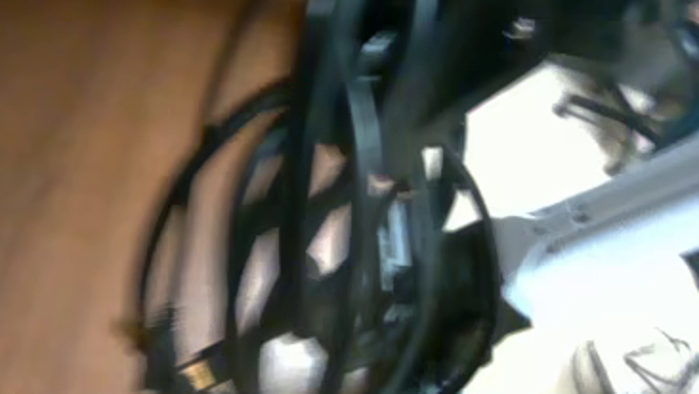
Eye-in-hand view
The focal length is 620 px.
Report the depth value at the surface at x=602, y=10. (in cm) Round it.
19 cm
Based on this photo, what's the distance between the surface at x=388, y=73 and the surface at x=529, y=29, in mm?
58 mm
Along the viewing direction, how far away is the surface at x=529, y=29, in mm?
193 mm
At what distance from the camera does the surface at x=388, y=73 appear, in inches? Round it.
6 in
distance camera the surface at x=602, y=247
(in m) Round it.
0.41 m
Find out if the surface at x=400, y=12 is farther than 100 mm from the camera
yep
